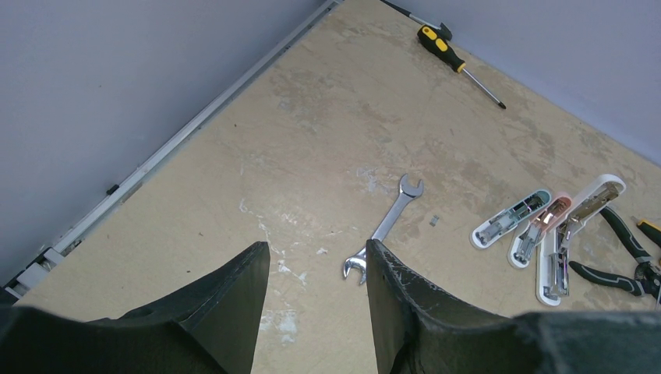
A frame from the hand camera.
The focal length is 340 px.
Depth of pixel column 160, row 248 minus depth of pixel column 432, row 294?
A: 171mm B: 105mm C: 278mm D: 65mm
-> C
For this photo, is pixel column 245, row 211 or pixel column 443, row 182 closer to the camera?
A: pixel column 245, row 211 B: pixel column 443, row 182
-> A
How far is pixel column 443, row 182 located from pixel column 432, row 294?
A: 409mm B: 273mm
-> A
Is distance camera to pixel column 292, row 171 smaller than 1000mm?
A: Yes B: No
-> A
What distance separates pixel column 626, row 182 from the camera?
A: 542mm B: 248mm
-> A
